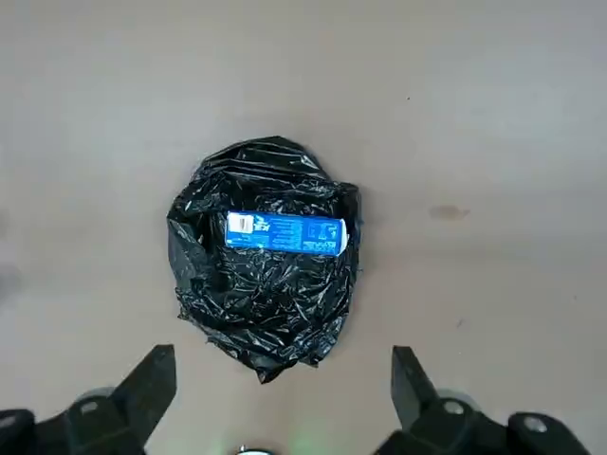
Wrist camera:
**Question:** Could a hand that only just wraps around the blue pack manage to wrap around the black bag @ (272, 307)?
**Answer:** No.

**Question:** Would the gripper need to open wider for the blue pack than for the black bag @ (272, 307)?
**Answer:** No.

